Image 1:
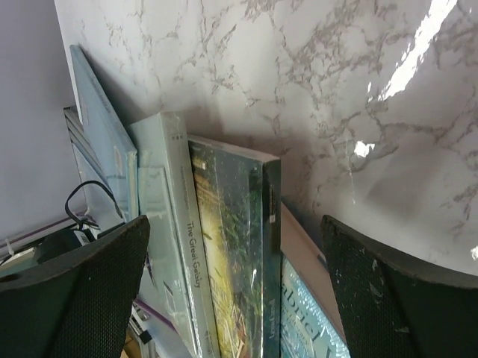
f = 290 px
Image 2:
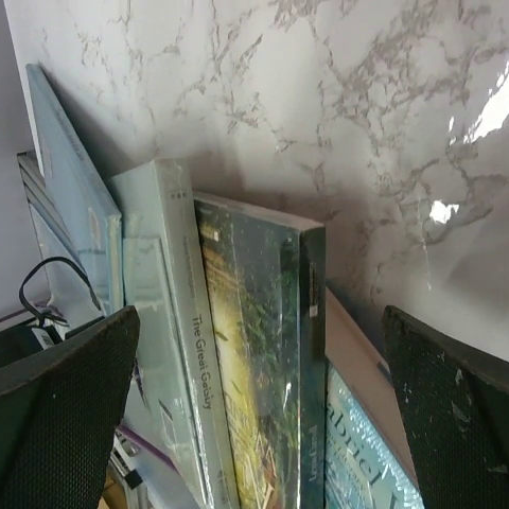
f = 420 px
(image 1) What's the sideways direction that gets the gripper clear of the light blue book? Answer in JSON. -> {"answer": "right"}
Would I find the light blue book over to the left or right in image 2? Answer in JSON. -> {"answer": "left"}
